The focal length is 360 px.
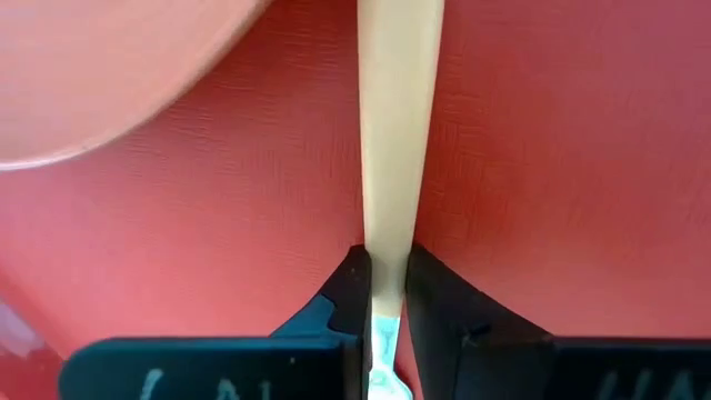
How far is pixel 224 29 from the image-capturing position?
0.083 m

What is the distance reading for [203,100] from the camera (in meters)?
0.096

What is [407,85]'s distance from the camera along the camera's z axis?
74mm

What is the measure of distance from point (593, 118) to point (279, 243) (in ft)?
0.288

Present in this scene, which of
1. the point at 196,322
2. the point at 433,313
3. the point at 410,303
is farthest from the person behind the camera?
the point at 196,322

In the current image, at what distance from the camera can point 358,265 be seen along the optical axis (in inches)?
3.55

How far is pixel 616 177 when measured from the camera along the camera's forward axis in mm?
85

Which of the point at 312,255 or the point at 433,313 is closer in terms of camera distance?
the point at 433,313

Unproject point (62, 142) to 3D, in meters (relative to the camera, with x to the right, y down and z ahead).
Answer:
(-0.079, -0.016, 0.095)

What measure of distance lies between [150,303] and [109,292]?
0.017 m

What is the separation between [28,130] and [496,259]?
133 mm

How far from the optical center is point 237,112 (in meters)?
0.095

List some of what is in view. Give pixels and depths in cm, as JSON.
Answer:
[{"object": "fork", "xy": [398, 133], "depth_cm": 7.8}]

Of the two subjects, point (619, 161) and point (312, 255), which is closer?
point (619, 161)

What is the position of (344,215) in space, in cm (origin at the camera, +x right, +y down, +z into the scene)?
(-0.4, 0.3, 10.1)

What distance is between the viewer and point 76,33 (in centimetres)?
9.0

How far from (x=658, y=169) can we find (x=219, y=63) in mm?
109

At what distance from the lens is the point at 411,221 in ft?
0.296
